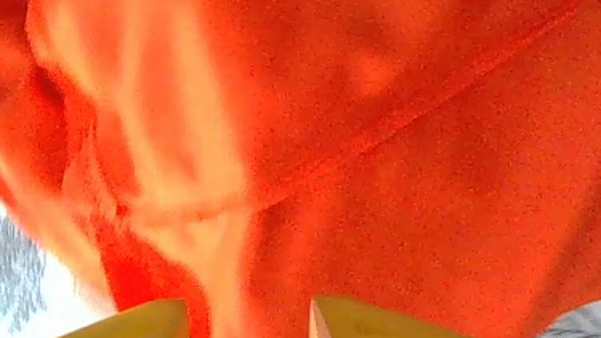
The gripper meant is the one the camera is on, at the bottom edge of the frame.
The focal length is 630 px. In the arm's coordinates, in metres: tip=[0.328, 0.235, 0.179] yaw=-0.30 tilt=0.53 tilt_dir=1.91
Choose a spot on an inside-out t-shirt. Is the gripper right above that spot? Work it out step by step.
Inside-out t-shirt: at (398, 26)
Going straight down, the gripper lands at: (362, 192)
Gap right in the image ≈ 0.012 m
Gap up in the image ≈ 0.052 m
Image right, in the arm's axes = (cos(yaw), sin(yaw)) = (cos(-0.30), sin(-0.30)) = (0.955, -0.296)
Image up, in the arm's axes = (-sin(yaw), cos(yaw)) = (0.296, 0.955)
Move = gap right × image right + gap up × image up = 0.012 × (0.955, -0.296) + 0.052 × (0.296, 0.955) = (0.027, 0.046) m
Goal = tip + move = (0.328, 0.235) + (0.027, 0.046) = (0.355, 0.281) m
Length of the move = √(0.027² + 0.046²) = 0.053 m
Lined up (within 0.02 m)? 0.053 ≥ 0.02, so no
